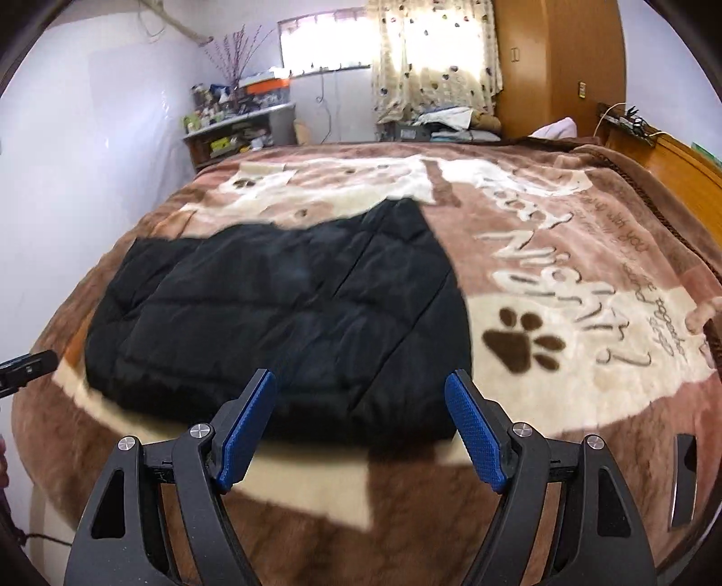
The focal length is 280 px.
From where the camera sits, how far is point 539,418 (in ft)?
0.88

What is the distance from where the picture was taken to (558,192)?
2.652ft

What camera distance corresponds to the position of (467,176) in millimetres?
921

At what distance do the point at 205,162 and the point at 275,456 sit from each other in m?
2.15

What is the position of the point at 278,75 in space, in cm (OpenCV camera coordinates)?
(-61.6, -173.2, 152.2)

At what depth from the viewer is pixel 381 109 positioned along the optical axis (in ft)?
5.49

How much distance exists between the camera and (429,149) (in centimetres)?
118.7

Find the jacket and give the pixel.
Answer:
[289, 316]

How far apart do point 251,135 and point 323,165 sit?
1.09 metres

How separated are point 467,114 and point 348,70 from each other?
941mm

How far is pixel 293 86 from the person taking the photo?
1.63 meters

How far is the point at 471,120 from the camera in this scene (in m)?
1.49

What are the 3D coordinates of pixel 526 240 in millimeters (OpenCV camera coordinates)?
(419, -156, 593)

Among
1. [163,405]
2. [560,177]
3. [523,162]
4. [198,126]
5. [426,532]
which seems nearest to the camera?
[426,532]

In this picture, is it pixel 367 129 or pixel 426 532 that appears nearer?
pixel 426 532

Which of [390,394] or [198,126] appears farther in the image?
[198,126]

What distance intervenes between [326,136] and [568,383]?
7.296 ft

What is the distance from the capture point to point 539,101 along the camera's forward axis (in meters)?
0.96
